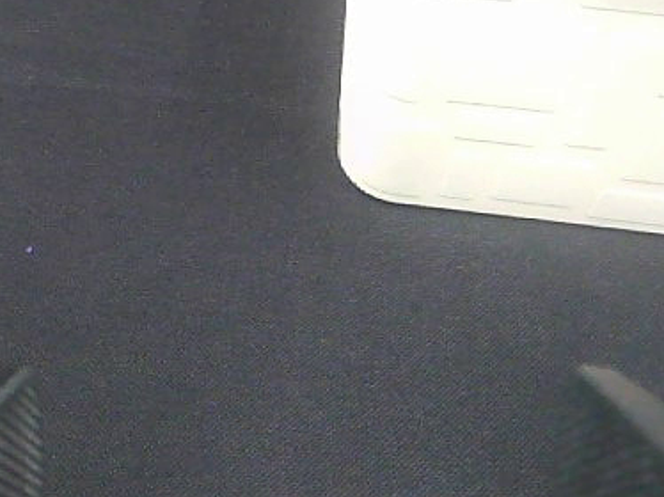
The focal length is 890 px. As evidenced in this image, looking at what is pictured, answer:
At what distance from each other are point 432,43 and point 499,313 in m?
0.14

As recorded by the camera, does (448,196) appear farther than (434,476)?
Yes

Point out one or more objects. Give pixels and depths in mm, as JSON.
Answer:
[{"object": "white bin", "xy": [567, 107], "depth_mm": 372}]

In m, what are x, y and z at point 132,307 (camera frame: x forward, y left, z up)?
(0.399, 0.090, -0.027)

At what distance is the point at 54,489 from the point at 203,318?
0.09m

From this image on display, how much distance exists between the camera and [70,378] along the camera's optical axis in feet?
1.24

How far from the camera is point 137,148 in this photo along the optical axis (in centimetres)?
45.3

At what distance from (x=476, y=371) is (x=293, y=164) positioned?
0.14 metres

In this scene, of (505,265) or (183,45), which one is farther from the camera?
(183,45)

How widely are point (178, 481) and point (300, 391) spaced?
6.3 centimetres

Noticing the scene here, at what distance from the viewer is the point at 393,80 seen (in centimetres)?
37.2

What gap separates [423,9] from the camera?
335 millimetres

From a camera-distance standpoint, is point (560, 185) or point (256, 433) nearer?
point (256, 433)

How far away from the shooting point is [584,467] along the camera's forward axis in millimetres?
114

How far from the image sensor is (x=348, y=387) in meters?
0.39

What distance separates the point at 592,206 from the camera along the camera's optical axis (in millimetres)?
432

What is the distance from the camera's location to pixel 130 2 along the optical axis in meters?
0.52

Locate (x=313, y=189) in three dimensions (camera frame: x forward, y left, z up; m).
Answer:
(0.448, 0.009, 0.030)
